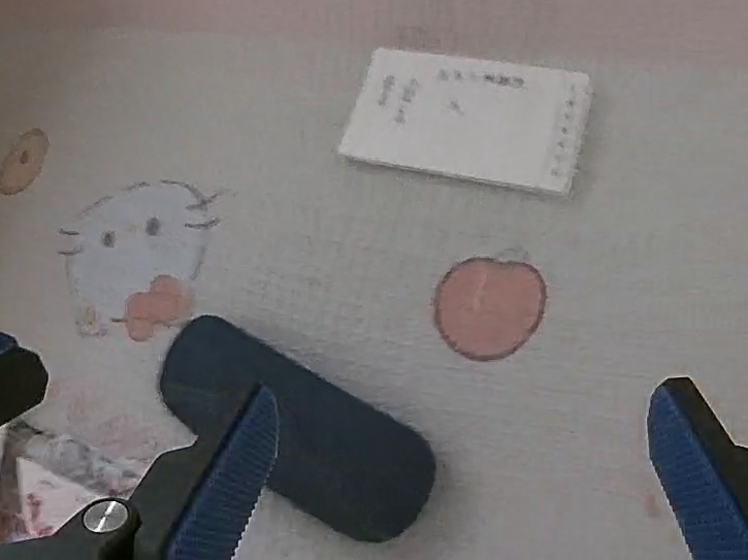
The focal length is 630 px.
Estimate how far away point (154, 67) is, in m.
0.422
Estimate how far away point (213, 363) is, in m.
0.292
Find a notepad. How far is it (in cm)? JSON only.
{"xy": [503, 124], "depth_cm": 34.7}
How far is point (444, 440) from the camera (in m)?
0.287
